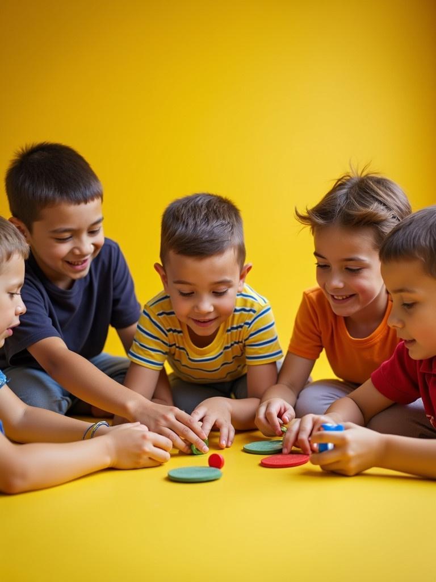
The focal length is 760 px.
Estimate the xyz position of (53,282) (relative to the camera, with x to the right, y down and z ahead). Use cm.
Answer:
(-43, -2, 200)

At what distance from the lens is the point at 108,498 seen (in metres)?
1.31

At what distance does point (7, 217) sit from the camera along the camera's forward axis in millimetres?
2748

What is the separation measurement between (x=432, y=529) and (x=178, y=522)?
39 centimetres

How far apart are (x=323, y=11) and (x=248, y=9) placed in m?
0.30

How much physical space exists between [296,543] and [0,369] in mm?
1214

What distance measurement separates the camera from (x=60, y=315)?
202 cm

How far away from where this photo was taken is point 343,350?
1.84 m

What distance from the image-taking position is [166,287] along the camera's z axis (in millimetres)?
1780

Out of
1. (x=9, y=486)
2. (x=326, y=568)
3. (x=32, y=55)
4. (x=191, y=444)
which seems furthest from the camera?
(x=32, y=55)

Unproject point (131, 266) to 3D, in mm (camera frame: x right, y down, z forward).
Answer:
(-344, -98, 3033)

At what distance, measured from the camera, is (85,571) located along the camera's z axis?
103 cm

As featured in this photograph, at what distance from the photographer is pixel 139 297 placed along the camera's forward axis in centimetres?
305

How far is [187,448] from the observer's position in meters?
1.58

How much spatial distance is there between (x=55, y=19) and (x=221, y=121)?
724 mm

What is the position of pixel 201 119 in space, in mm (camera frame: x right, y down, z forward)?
(-64, -676, 3006)

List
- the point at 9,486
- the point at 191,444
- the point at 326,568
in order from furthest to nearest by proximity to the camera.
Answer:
the point at 191,444, the point at 9,486, the point at 326,568

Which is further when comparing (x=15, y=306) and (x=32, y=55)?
(x=32, y=55)

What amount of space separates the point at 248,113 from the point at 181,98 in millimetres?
276

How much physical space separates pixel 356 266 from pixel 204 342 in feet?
1.39

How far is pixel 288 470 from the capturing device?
1.44 meters

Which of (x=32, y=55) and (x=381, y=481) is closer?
(x=381, y=481)

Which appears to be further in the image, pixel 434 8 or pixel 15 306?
pixel 434 8
